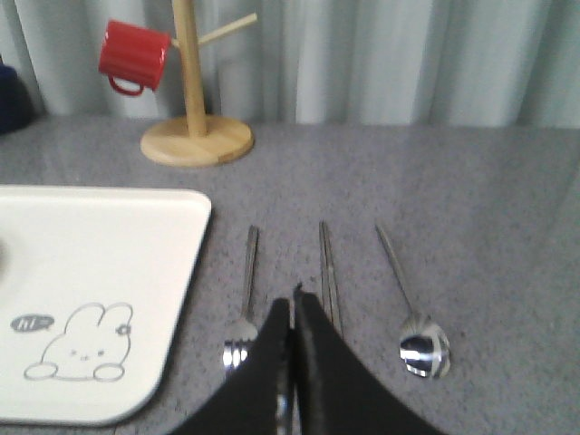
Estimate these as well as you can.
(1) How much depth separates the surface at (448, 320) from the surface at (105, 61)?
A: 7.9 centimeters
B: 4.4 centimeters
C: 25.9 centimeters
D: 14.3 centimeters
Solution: D
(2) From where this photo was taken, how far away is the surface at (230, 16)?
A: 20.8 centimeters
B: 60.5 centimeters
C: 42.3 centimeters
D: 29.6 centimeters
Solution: B
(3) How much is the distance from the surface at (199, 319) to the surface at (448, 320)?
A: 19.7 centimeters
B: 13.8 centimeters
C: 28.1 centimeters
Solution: A
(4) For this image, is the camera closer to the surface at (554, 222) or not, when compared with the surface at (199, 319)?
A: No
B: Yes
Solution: A
